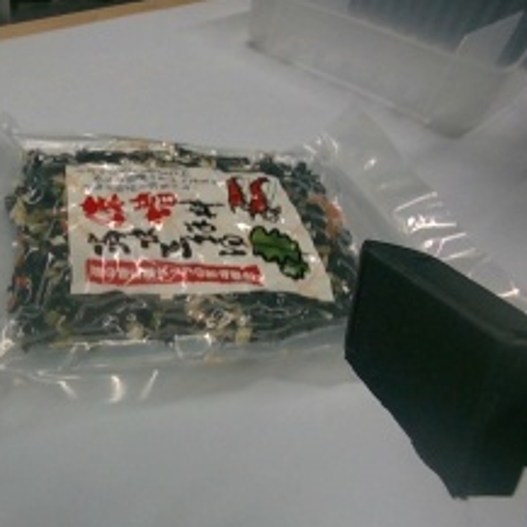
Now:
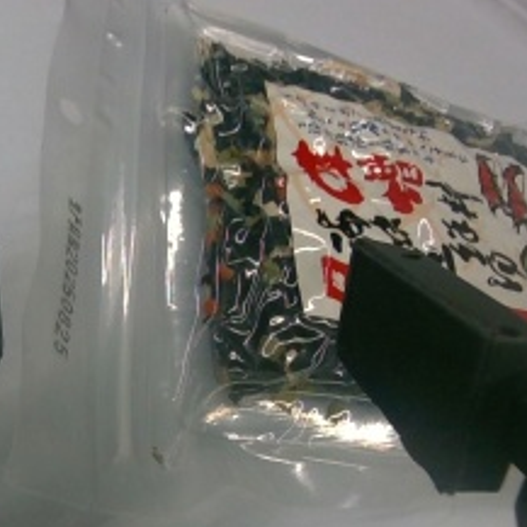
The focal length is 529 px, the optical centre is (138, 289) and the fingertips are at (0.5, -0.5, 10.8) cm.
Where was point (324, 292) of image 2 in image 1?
[84, 279]
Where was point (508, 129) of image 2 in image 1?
[271, 154]
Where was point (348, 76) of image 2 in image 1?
[131, 148]
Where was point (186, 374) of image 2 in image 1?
[4, 343]
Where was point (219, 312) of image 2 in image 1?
[18, 304]
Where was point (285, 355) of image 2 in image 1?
[58, 319]
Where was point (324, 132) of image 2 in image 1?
[105, 187]
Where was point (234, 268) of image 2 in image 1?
[28, 278]
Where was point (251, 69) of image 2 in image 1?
[56, 159]
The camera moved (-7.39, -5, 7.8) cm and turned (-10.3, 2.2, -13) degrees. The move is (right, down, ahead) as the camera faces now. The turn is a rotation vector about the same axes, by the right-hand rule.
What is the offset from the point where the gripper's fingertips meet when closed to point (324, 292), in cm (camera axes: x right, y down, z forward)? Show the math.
Match in image 1: (84, 279)
Lens distortion: small
Without the rotation = (84, 279) rotated by (10.3, -2.2, 13) degrees = (77, 168)
Disparity in x = 77 - 324 = -247 px
Pixels from centre = 77 - 138 = -61 px
Depth = (focal length · move right - pixels from centre · move ahead) / disparity = (529 · (-7.39) - (-61) · 7.8) / (-247) = (-3909.31 - (-475.8)) / (-247) = -3433.51 / (-247) = 13.9 cm
Right of the camera = (x - centre x) · depth / focal length = (324 - 138) · 13.9 / 529 = 4.9 cm
Down from the camera = (y - centre y) · depth / focal length = (292 - 289) · 13.9 / 529 = 0.1 cm
From the fingertips = (right, down, depth) - fingertips = (4.9, 0.1, 13.9) - (0.5, -0.5, 10.8) = (4.4, 0.6, 3.1) cm
Would closing now pinch that exact spot? no
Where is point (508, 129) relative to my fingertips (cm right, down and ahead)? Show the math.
Match in image 1: (271, 154)
Lens distortion: small
Without the rotation = (271, 154) rotated by (10.3, -2.2, 13) degrees = (296, 83)
Disparity in x = 296 - 508 = -212 px
Pixels from centre = 296 - 138 = 158 px
Depth = (focal length · move right - pixels from centre · move ahead) / disparity = (529 · (-7.39) - 158 · 7.8) / (-212) = (-3909.31 - 1232.4) / (-212) = -5141.71 / (-212) = 24.3 cm
Right of the camera ≈ 17.2 cm
Down from the camera ≈ -7.4 cm
From the fingertips = (right, down, depth) - fingertips = (17.2, -7.4, 24.3) - (0.5, -0.5, 10.8) = (16.7, -6.9, 13.5) cm
Would closing now pinch that exact spot? no
